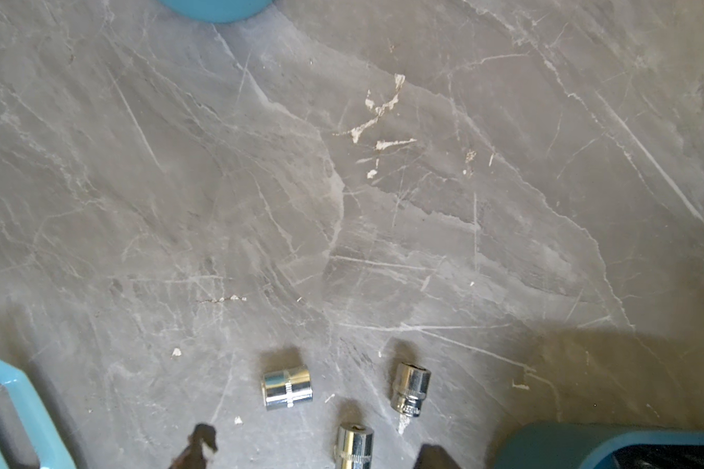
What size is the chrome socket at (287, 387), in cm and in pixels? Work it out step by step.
True size ~ 2.6 cm
Endpoints: (262, 393), (311, 383)
Size in pixels = sqrt((311 - 262)**2 + (393 - 383)**2) = 50 px
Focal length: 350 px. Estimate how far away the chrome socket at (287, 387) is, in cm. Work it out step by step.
Distance from the camera = focal length * true size / size in pixels = 350 * 2.6 / 50 = 18.2 cm
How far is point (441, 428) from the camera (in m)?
0.216
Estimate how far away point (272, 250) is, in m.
0.211
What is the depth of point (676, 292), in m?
0.260
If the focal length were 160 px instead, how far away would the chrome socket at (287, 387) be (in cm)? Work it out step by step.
Distance from the camera = focal length * true size / size in pixels = 160 * 2.6 / 50 = 8.3 cm
